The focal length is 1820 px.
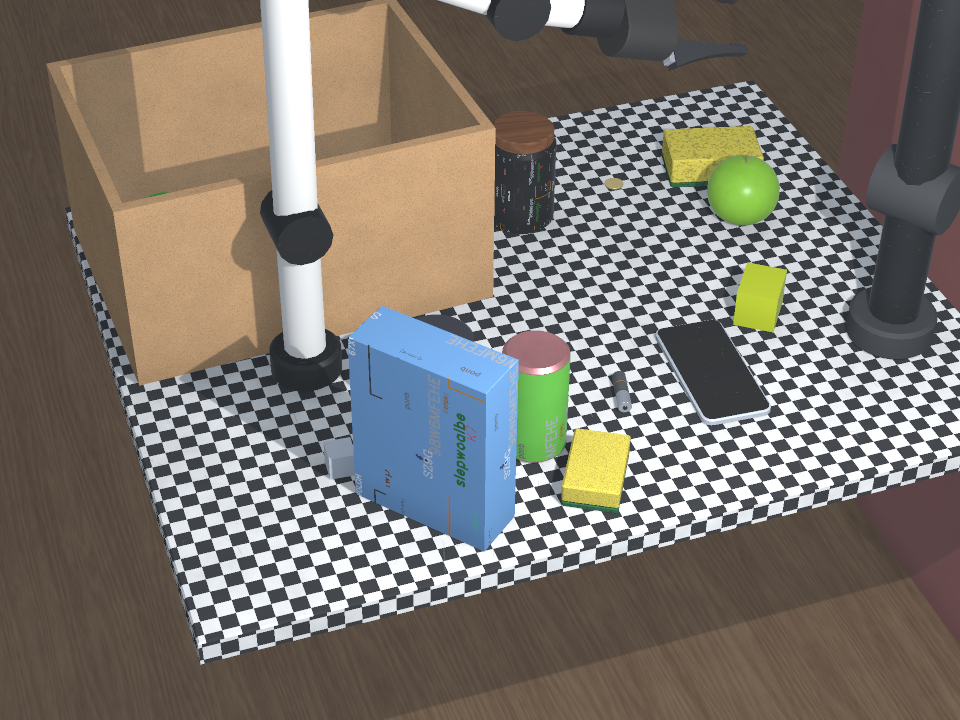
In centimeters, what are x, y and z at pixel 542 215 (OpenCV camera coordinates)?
(7.2, -16.6, 208.8)

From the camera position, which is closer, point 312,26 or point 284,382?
point 284,382

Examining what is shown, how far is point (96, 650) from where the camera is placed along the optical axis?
97.17 inches

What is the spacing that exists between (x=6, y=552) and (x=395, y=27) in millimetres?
1032

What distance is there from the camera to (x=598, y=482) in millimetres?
1744

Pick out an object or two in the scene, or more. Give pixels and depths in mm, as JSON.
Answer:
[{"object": "box", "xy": [434, 426], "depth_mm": 1647}, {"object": "jar", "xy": [524, 172], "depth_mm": 2040}]

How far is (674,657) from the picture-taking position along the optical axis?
8.087ft

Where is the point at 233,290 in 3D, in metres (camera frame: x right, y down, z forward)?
(-0.253, -0.071, 1.865)

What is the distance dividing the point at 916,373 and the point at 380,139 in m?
0.70

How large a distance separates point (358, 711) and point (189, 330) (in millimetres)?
728

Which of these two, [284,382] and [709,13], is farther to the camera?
[709,13]

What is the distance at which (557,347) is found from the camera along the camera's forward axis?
1.75 metres

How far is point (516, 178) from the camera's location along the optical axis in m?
2.05

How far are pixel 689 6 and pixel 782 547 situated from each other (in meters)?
1.59

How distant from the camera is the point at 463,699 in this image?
2407 millimetres

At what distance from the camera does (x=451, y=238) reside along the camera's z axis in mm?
1937

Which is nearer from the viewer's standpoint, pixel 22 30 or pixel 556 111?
pixel 556 111

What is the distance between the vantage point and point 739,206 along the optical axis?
2072mm
